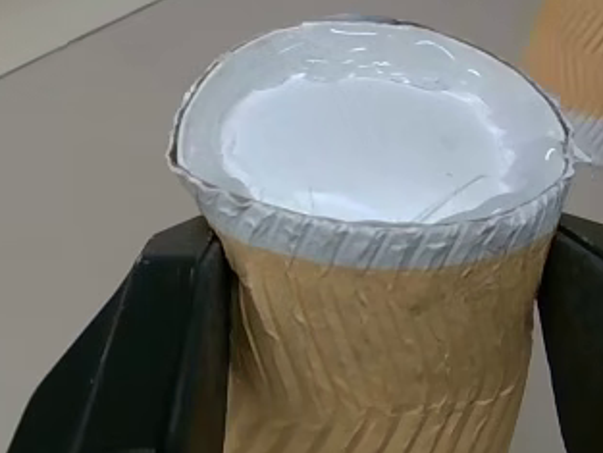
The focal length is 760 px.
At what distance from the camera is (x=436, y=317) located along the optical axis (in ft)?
0.262

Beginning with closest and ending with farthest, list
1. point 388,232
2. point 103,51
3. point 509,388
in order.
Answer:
point 388,232 → point 509,388 → point 103,51

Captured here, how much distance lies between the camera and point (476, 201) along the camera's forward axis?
0.086m

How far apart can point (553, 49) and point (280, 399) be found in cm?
23.7

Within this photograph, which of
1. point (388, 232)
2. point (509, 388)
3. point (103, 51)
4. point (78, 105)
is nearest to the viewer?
point (388, 232)

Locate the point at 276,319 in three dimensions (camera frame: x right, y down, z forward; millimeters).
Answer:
(-3, 10, 83)

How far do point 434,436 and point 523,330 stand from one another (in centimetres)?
1.7

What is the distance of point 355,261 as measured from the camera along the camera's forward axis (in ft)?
0.248

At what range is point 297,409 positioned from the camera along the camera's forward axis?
3.45 inches

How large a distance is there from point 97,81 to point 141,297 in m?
0.268

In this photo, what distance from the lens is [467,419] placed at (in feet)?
0.297

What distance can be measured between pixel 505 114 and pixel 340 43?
2.8 cm

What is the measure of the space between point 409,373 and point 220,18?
0.333m

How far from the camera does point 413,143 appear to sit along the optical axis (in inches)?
3.87

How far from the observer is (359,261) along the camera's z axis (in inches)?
2.98

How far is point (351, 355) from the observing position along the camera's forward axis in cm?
8.2

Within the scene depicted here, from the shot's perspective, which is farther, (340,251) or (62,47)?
(62,47)

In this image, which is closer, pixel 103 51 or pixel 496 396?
pixel 496 396

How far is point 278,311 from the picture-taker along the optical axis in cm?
8.3

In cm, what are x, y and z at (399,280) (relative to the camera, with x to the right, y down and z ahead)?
(1.0, 0.5, 7.6)

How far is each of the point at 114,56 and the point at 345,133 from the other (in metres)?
0.269

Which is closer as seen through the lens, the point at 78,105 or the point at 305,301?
the point at 305,301

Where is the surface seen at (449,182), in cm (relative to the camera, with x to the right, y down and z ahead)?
(1.8, -0.5, 9.1)
